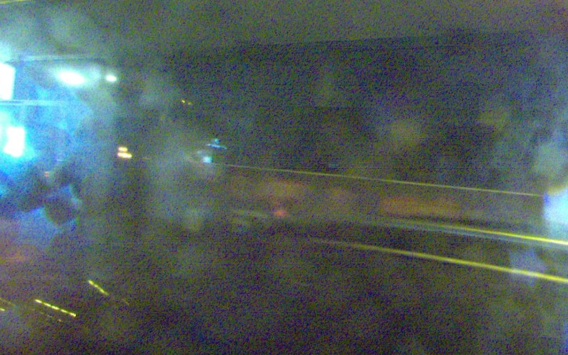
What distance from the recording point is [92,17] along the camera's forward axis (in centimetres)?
1024

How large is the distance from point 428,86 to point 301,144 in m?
5.97

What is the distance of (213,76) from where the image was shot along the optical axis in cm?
1051

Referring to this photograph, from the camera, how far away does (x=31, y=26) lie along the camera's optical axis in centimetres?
1161

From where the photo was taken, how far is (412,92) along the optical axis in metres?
7.82

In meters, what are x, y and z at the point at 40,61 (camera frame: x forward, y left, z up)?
(13.88, 4.78, 2.22)

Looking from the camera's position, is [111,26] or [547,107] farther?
[111,26]

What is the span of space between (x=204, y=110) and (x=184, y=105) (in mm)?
421

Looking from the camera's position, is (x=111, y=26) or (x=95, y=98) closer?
(x=111, y=26)

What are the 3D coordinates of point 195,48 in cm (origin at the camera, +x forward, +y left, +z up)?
(1073, 137, 202)

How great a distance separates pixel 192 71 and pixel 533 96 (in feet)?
19.7

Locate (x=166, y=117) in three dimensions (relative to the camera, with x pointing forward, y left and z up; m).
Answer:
(11.30, 1.95, 0.97)

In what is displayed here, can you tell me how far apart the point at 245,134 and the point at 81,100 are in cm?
336

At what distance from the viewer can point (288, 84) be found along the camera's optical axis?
30.8 ft

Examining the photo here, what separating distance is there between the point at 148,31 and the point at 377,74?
4.03 m

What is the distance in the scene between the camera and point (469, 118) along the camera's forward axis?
7.20 metres

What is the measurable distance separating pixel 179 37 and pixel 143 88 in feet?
5.90

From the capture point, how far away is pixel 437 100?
24.7 ft

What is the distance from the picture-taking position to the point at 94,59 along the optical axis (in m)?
12.3

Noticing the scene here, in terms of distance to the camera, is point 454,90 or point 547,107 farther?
point 454,90

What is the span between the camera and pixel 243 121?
480 inches

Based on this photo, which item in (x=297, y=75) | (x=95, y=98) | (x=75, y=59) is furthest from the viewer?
(x=95, y=98)

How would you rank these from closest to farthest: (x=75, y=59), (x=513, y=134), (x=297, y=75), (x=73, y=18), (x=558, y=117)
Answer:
(x=558, y=117), (x=513, y=134), (x=297, y=75), (x=73, y=18), (x=75, y=59)
